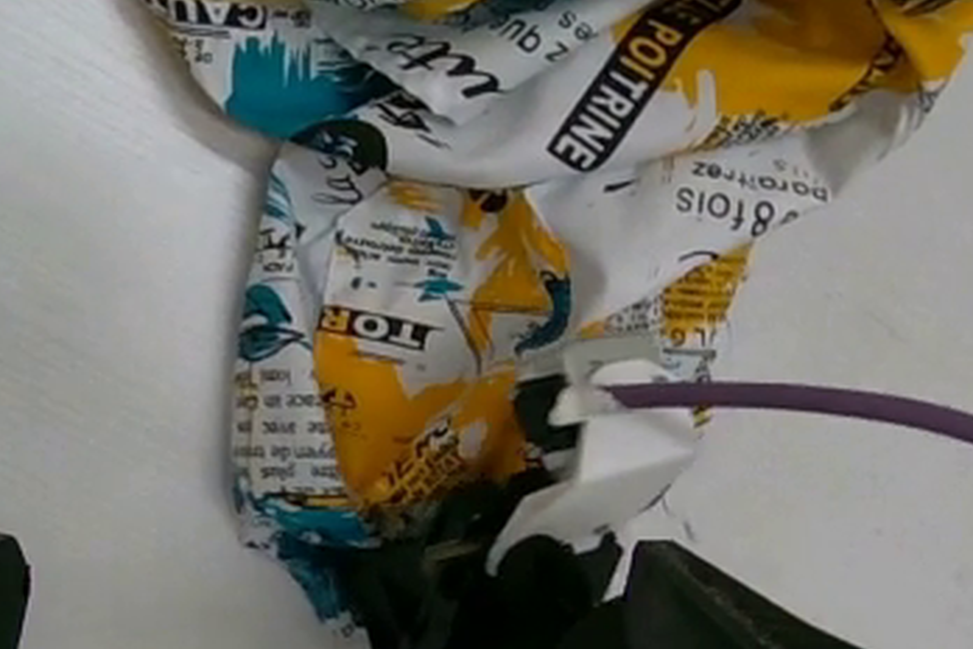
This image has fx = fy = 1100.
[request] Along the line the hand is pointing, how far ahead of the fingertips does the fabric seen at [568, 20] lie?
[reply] About 245 mm along the axis.
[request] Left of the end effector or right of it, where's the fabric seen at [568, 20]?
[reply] Confirmed: right.
